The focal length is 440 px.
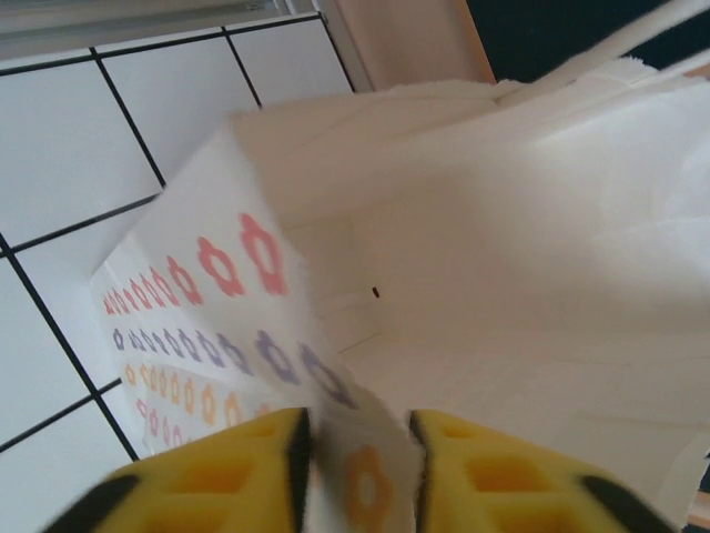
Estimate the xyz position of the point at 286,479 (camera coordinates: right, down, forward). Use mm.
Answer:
(-11, 34, 71)

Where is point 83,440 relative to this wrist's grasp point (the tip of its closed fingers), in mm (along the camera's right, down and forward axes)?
(-167, 71, 173)

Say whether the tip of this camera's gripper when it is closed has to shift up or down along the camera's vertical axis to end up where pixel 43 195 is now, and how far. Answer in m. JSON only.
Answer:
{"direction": "up", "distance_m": 0.079}

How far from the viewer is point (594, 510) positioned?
57 millimetres

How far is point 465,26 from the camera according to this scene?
0.349 meters

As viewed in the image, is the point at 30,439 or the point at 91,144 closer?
the point at 30,439

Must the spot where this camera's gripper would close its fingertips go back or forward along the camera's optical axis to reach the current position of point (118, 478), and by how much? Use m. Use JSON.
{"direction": "back", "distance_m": 0.029}

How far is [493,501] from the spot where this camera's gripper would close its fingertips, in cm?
3.8

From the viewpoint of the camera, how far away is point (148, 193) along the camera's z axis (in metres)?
0.304

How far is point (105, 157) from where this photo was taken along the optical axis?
0.953 ft

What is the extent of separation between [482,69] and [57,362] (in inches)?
14.67

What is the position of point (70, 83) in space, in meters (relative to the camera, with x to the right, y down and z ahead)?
(-0.184, -0.121, 0.283)

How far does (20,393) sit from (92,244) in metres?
0.096

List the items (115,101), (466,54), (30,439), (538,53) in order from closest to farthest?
(30,439)
(115,101)
(538,53)
(466,54)

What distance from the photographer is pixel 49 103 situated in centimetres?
27.6

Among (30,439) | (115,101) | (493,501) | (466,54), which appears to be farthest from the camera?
(466,54)

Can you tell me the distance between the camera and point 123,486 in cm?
6.2

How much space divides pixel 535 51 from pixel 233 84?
0.231 m

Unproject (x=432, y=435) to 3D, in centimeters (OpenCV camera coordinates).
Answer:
(1.4, 3.0, 7.8)

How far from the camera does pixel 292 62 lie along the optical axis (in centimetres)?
37.9

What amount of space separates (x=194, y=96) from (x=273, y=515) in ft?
1.088

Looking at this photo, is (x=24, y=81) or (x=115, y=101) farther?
(x=115, y=101)

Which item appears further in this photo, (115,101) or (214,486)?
(115,101)

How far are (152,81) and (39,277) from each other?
15.4cm

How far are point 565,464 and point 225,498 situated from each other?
0.166ft

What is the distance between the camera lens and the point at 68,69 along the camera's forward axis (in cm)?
28.4

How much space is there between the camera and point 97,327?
0.910 ft
